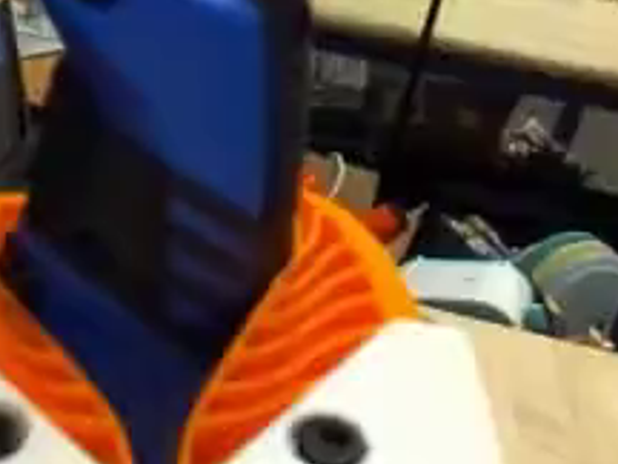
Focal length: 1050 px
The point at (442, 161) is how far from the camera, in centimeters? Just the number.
335
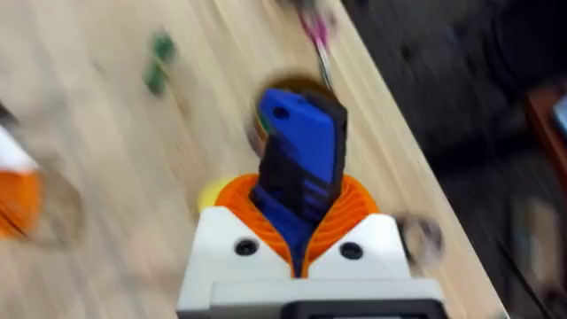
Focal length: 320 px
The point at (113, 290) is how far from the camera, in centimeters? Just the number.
42
